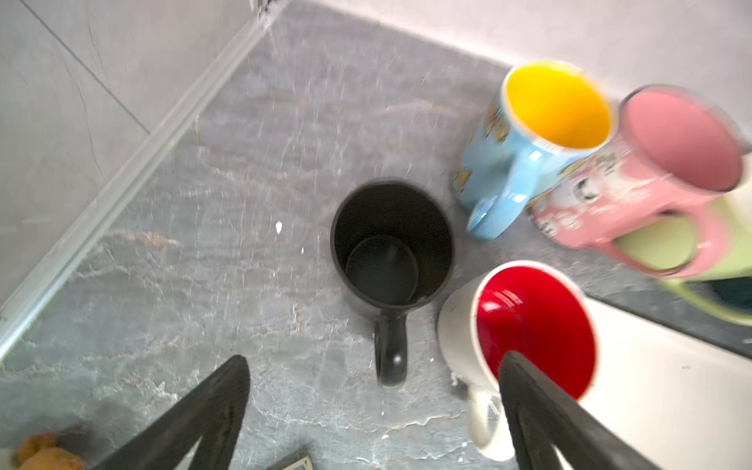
the black mug at (390,244) left or right of hand: right
forward gap from fingertips along the gripper's axis to the black mug at (390,244): 0.160 metres
